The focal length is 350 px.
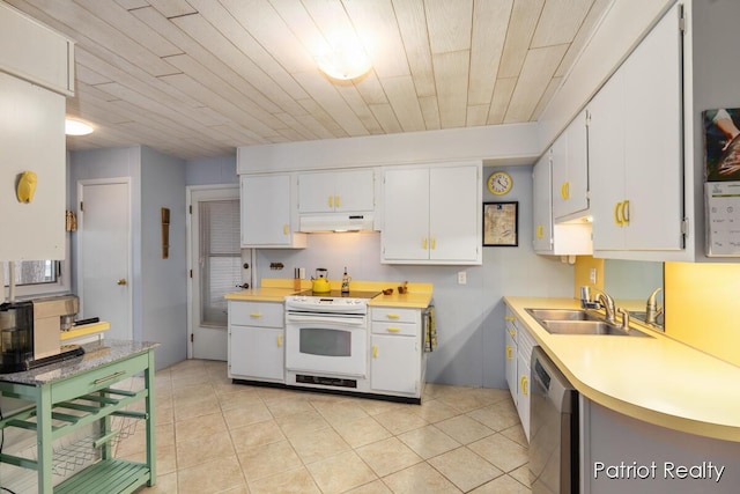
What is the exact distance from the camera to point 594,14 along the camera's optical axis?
1632 mm

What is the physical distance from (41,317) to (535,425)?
2469 millimetres

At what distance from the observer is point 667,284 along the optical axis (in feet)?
6.13

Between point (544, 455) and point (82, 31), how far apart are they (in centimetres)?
304

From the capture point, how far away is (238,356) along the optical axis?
350 centimetres

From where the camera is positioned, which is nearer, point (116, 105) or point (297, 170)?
point (116, 105)

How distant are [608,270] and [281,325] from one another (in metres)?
2.78

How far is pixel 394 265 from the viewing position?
371 centimetres

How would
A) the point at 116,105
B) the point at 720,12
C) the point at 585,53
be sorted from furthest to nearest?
1. the point at 116,105
2. the point at 585,53
3. the point at 720,12

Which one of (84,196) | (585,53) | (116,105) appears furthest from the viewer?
(84,196)

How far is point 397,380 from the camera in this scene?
3.05 metres

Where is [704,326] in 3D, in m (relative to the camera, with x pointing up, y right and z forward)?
(-0.36, 1.50, 1.57)

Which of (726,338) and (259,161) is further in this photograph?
(259,161)

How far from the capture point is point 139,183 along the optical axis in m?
3.74

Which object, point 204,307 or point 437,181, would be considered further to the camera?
point 204,307

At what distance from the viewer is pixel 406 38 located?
71.7 inches

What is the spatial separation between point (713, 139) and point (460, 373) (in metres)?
2.93

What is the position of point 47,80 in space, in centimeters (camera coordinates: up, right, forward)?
(74, -144, 156)

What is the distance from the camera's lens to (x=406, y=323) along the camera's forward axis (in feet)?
9.93

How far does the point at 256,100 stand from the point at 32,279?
10.2ft

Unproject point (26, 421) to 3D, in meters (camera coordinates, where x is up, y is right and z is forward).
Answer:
(-0.80, -1.58, 1.61)

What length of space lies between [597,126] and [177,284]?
4358 millimetres

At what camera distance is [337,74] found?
6.65 ft
